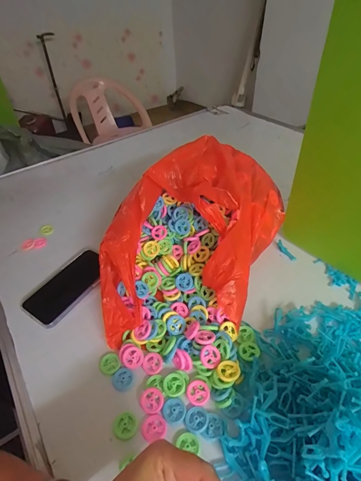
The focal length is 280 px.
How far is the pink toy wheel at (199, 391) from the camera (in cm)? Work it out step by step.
Opposite edges: (198, 379), (198, 406)
Actual size ≈ 3.6 cm
Apparent size = 406 - 379 = 27 px
Distance from the camera = focal length · actual size / apparent size = 280 · 3.6 / 27 = 37.3 cm
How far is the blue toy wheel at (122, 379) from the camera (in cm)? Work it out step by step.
Opposite edges: (122, 367), (122, 391)
Actual size ≈ 3.4 cm
Apparent size = 391 - 367 = 24 px
Distance from the camera = focal length · actual size / apparent size = 280 · 3.4 / 24 = 39.7 cm
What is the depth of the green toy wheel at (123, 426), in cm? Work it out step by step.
Opposite edges: (125, 411), (125, 441)
Actual size ≈ 3.6 cm
Apparent size = 441 - 411 = 30 px
Distance from the camera = focal length · actual size / apparent size = 280 · 3.6 / 30 = 33.6 cm
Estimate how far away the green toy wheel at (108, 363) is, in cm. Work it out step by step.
Opposite edges: (110, 352), (110, 375)
Actual size ≈ 3.4 cm
Apparent size = 375 - 352 = 23 px
Distance from the camera = focal length · actual size / apparent size = 280 · 3.4 / 23 = 41.4 cm
